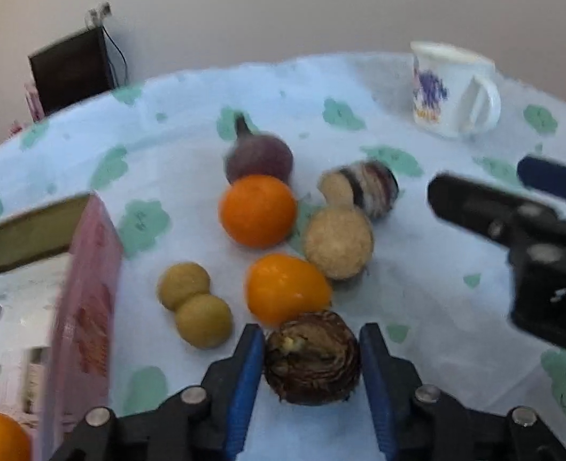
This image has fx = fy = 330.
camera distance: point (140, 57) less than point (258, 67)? Nope
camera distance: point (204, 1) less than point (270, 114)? Nope
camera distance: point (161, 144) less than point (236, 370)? Nope
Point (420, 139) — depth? 0.32 m
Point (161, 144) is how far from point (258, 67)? 0.15 m
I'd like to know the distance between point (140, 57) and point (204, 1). 0.47 m
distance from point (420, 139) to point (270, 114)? 0.17 m
